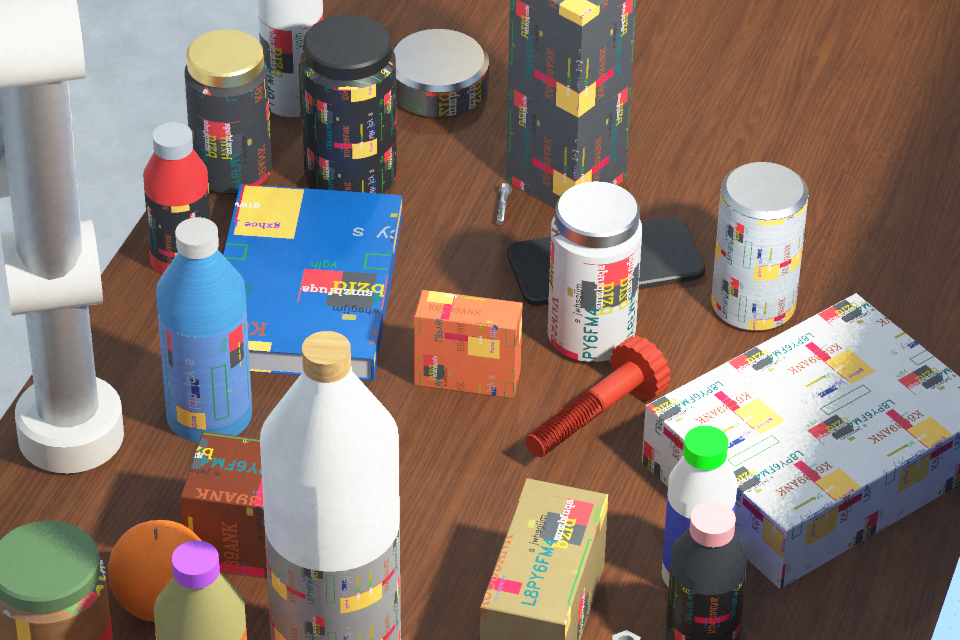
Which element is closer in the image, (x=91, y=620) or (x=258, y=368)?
(x=91, y=620)

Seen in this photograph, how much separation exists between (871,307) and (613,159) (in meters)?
0.278

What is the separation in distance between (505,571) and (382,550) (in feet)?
0.426

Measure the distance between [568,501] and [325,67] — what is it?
1.469 ft

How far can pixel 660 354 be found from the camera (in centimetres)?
224.2

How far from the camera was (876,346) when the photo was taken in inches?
87.61

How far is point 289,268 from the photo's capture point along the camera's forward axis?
2.338 m

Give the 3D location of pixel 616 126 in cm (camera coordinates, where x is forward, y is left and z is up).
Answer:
(240.3, -10.9, 15.5)

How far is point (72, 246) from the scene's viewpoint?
2067 millimetres

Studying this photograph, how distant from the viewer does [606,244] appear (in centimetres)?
221.3

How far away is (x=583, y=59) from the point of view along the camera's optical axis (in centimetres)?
231.2

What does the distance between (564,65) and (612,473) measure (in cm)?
33.2

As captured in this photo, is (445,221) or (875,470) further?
(445,221)

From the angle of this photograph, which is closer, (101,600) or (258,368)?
(101,600)

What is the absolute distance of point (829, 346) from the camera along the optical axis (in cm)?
222.5

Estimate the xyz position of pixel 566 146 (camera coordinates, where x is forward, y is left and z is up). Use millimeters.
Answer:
(2377, -68, 137)

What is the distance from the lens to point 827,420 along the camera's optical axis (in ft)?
7.111
